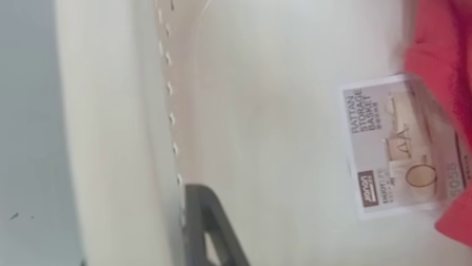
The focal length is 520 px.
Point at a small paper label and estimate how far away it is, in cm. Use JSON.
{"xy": [408, 148], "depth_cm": 22.3}
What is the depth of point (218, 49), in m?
0.23
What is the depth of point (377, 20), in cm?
22.8
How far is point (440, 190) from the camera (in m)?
0.22
